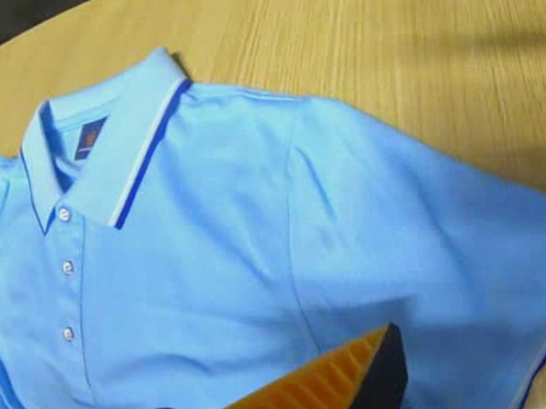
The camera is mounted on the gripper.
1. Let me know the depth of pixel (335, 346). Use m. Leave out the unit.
0.180
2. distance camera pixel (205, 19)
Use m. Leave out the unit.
0.298
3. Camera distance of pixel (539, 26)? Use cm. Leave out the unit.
18.3
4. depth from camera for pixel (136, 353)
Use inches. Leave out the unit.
8.7
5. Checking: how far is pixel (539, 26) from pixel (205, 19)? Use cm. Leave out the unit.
22.3
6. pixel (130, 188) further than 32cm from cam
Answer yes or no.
no
